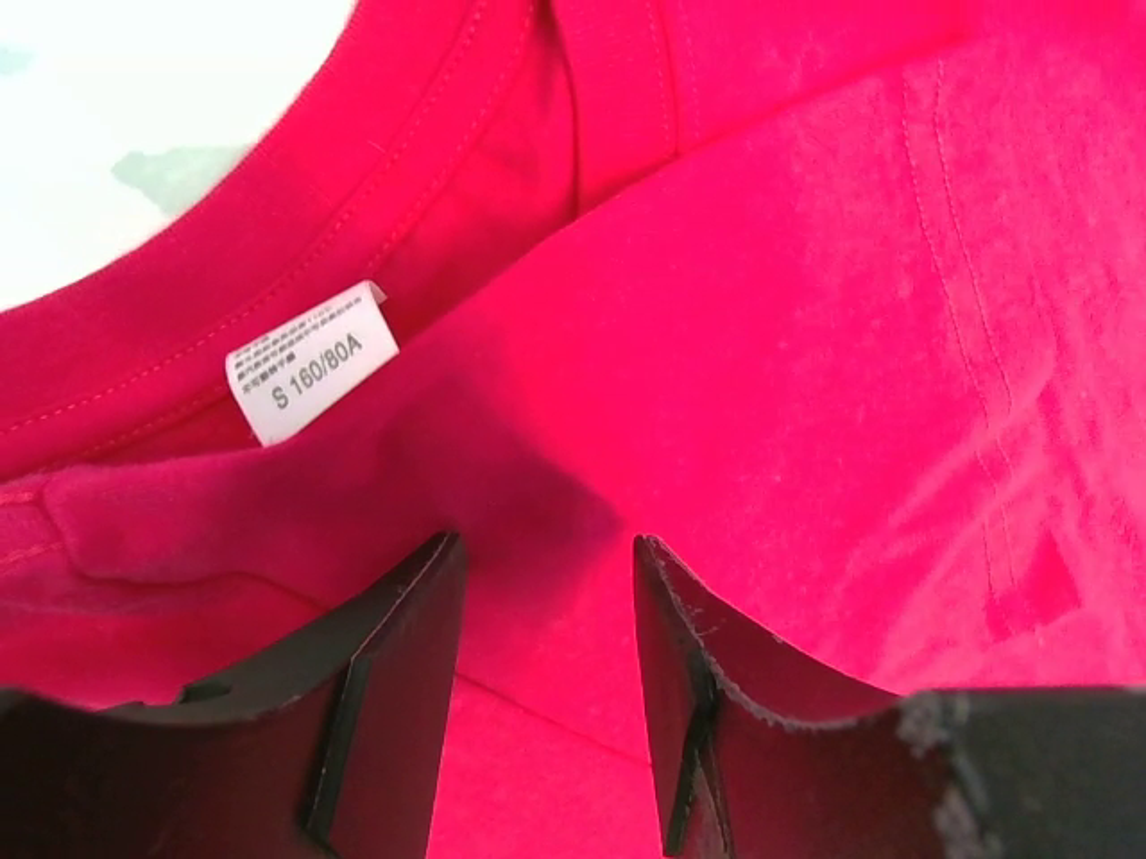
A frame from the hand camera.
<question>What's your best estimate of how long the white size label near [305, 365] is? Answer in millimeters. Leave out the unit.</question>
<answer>23</answer>
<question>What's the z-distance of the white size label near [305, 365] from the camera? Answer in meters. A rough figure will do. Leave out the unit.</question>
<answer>0.10</answer>
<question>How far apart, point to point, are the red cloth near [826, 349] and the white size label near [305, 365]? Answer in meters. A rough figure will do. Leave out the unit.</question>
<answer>0.11</answer>
